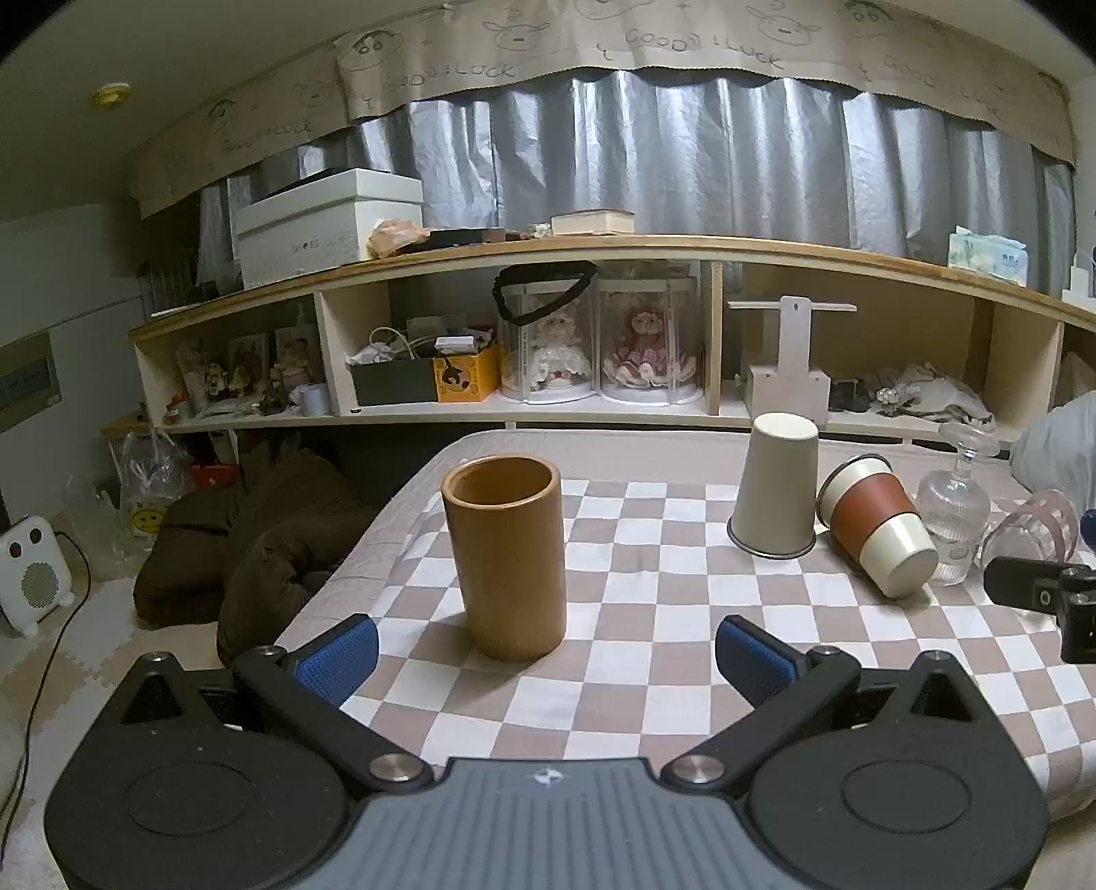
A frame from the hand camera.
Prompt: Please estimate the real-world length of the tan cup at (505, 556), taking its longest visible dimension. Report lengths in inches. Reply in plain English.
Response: Somewhere around 5.4 in.

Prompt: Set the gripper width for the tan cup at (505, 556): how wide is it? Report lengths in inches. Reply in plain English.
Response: Around 2.6 in, I'd say.

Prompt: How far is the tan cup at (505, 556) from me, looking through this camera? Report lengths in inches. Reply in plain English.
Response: It's about 11.6 in away.

